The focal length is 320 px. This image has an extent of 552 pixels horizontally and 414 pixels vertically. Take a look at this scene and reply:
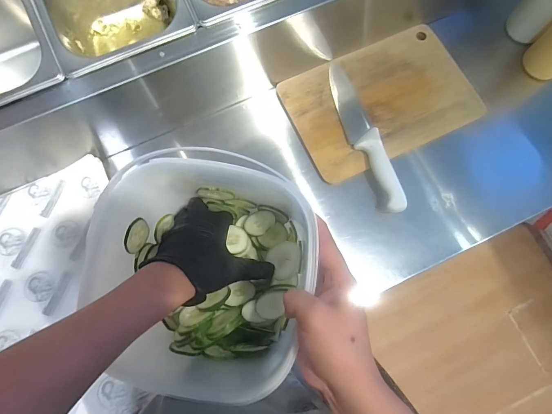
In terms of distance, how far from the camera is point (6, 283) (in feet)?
1.545

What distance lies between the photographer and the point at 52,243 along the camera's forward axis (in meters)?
0.484

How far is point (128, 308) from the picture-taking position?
27.7 centimetres

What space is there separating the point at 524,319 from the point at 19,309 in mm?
1554

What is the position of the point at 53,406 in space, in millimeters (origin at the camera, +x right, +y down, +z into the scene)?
(-166, 149, 241)

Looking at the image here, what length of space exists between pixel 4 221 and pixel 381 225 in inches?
36.95

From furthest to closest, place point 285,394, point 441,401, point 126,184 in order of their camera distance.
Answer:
point 441,401 → point 126,184 → point 285,394

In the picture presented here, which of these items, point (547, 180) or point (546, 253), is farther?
point (546, 253)

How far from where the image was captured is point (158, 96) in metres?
0.526

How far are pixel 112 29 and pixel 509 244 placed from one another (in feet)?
4.966

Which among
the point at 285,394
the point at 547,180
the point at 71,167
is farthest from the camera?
the point at 547,180

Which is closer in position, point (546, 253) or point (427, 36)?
point (427, 36)

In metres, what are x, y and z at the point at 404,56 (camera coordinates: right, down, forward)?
(0.219, -0.257, 0.552)

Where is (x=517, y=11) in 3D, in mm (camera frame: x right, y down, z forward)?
(412, -333, 552)

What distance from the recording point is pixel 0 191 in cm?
50.3

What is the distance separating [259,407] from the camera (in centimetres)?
27.1

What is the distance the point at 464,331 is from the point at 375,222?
0.608 m

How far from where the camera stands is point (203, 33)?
425mm

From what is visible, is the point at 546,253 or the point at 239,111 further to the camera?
the point at 546,253

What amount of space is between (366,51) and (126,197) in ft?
1.486

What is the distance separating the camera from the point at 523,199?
1.104 m

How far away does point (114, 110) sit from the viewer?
0.511 m

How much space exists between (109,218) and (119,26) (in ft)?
1.155
